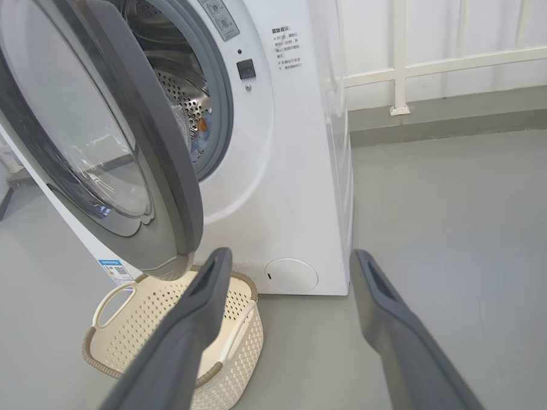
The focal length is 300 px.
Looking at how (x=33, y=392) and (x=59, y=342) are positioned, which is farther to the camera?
(x=59, y=342)

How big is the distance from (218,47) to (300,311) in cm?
47.7

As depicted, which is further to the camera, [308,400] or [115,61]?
[308,400]

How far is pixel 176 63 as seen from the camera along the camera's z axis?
676 mm

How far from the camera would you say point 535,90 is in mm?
1043

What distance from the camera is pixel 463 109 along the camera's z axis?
105.5 centimetres

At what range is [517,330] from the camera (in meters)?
0.446

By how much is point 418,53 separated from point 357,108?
27.4cm

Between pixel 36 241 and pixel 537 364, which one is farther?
pixel 36 241

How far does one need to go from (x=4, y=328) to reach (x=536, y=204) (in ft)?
4.488

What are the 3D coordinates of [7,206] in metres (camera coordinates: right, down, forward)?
(-1.365, 0.008, 1.511)

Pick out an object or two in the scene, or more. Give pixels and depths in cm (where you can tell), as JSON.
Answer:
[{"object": "door", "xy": [159, 159], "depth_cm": 23.6}, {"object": "white railing", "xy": [502, 58], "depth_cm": 96.9}, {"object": "basket", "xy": [238, 361], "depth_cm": 43.8}, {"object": "washing machine", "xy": [293, 173], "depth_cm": 43.7}, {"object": "round white cap", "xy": [290, 274], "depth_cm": 56.4}, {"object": "clothes", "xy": [202, 135]}]

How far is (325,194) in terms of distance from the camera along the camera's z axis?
0.445 metres

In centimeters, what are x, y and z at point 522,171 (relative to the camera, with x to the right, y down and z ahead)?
(69.1, -9.2, 79.1)

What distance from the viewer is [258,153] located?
44.9 cm

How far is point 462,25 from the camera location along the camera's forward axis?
0.946 meters

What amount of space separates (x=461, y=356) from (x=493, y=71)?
108.5 centimetres

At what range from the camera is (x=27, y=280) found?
36.73 inches
